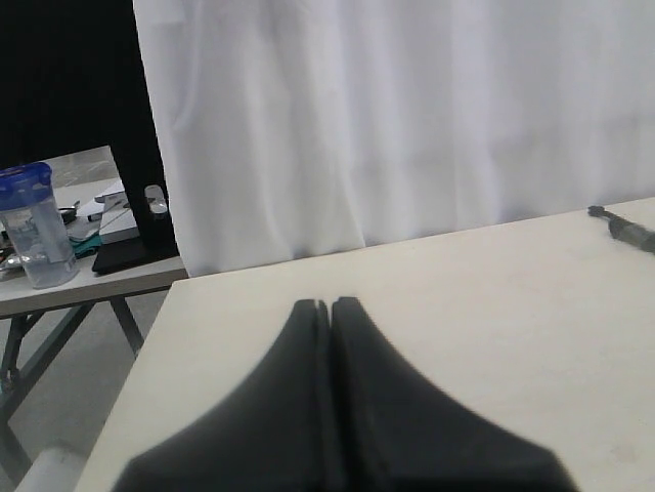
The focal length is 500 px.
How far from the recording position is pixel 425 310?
52.9 centimetres

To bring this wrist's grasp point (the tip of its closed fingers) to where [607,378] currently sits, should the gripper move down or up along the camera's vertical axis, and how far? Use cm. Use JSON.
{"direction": "down", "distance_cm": 9.0}

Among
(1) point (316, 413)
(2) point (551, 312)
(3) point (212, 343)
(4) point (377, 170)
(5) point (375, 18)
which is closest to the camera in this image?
(1) point (316, 413)

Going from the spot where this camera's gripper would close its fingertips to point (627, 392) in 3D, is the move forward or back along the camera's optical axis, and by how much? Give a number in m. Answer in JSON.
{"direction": "forward", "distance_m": 0.263}

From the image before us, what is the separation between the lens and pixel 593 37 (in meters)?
0.616

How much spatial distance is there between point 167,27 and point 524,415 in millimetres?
535

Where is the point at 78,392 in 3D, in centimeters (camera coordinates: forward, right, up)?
(147.3, -71.6, -48.8)

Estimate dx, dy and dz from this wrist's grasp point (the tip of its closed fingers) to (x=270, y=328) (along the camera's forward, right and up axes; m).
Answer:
(0.426, -0.061, -0.082)

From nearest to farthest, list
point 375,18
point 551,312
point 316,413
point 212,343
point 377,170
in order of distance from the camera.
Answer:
1. point 316,413
2. point 551,312
3. point 212,343
4. point 375,18
5. point 377,170

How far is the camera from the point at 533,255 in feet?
1.968

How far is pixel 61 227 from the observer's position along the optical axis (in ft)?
2.658

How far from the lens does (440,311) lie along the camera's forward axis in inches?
20.55

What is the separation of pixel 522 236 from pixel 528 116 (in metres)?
0.153

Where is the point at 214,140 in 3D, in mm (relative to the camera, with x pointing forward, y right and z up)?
(629, -139, 102)

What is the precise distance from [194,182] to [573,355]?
1.544ft

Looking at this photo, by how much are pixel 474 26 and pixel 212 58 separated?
0.312 meters

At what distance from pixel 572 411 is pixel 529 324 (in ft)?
0.371

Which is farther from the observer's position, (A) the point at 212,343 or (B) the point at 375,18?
(B) the point at 375,18

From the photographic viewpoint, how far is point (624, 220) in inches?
24.58

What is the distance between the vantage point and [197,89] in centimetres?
60.7

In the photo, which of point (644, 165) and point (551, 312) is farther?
point (644, 165)

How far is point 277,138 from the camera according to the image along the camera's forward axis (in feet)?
2.056

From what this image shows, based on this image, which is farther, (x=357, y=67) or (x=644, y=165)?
(x=644, y=165)

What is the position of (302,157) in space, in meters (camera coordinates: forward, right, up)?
(0.636, -0.030, 0.083)

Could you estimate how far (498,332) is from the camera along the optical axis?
1.555ft

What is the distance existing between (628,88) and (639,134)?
6.6 cm

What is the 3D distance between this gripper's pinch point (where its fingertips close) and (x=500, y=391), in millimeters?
332
